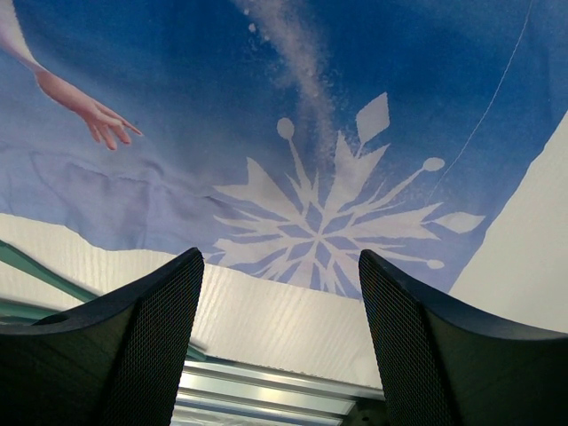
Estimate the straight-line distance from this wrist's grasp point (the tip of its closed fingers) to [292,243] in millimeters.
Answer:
63

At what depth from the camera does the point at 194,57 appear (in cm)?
15.1

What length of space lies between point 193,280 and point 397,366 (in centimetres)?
7.8

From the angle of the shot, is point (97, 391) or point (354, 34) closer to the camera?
point (97, 391)

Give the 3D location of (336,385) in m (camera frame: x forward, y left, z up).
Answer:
(0.293, -0.044, -0.147)

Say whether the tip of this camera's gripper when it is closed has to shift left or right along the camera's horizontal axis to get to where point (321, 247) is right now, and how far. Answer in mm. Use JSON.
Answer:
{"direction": "right", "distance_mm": 25}

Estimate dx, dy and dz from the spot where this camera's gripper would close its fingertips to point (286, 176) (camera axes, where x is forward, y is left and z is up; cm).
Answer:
(3.7, -0.3, 3.8)

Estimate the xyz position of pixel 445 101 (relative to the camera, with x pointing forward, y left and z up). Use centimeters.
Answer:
(16.4, -7.6, 5.3)

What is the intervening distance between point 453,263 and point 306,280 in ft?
0.313

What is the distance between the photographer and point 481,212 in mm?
201

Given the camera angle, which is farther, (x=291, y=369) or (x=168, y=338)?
(x=291, y=369)

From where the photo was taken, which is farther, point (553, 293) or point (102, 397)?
point (553, 293)

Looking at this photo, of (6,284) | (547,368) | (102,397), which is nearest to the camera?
(547,368)

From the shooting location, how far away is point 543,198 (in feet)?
0.649

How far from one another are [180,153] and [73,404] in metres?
0.131

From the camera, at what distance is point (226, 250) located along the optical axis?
0.214 metres

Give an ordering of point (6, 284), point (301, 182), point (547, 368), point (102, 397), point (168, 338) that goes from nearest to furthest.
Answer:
point (547, 368) < point (102, 397) < point (168, 338) < point (301, 182) < point (6, 284)

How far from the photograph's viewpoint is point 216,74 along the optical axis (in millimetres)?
156

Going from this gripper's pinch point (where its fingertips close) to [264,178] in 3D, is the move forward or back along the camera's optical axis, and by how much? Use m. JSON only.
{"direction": "forward", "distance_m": 0.038}

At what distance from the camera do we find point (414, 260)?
22.0 centimetres

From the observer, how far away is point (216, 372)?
28.2cm

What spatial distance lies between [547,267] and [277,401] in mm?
234

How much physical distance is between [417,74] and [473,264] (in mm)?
132

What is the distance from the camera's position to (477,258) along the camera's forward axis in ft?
0.725

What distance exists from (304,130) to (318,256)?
81mm

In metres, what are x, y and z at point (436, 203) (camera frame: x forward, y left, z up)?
(0.196, -0.085, 0.005)

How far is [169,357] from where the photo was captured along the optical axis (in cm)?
10.7
